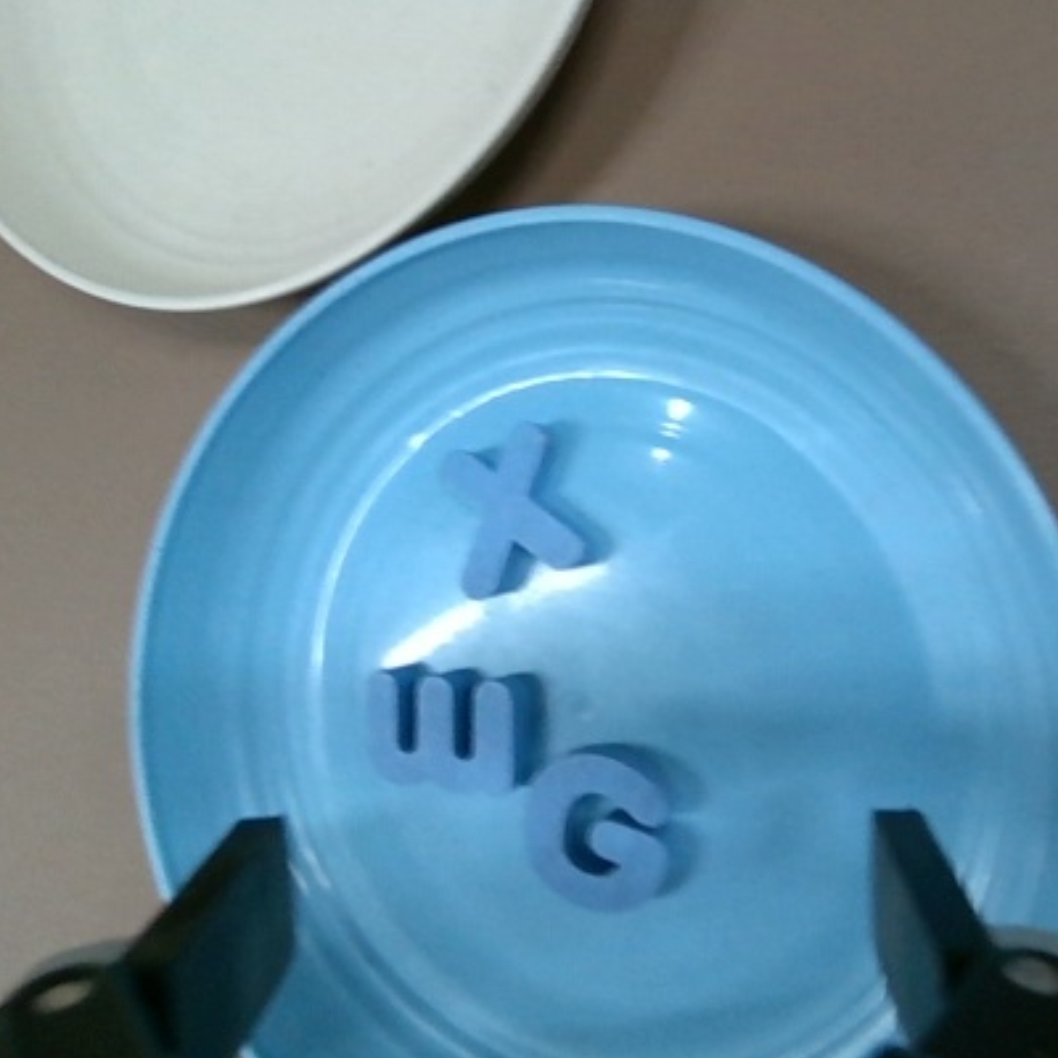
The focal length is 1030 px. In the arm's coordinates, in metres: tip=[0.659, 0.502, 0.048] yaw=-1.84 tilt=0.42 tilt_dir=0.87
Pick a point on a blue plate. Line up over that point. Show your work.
Blue plate: at (964, 614)
Going straight down, the gripper lands at: (663, 777)
Offset right in the image ≈ 0.056 m
Offset up in the image ≈ 0.032 m
Image right, in the arm's axes = (cos(yaw), sin(yaw)) = (cos(-1.84), sin(-1.84)) = (-0.266, -0.964)
Image up, in the arm's axes = (-sin(yaw), cos(yaw)) = (0.964, -0.266)
Move = offset right · image right + offset up · image up = 0.056 · (-0.266, -0.964) + 0.032 · (0.964, -0.266) = (0.016, -0.062) m
Goal = tip + move = (0.659, 0.502) + (0.016, -0.062) = (0.675, 0.440) m
Length of the move = √(0.016² + (-0.062)²) = 0.064 m
Lined up before the move (within 0.02 m)? 0.064 ≥ 0.02, so no
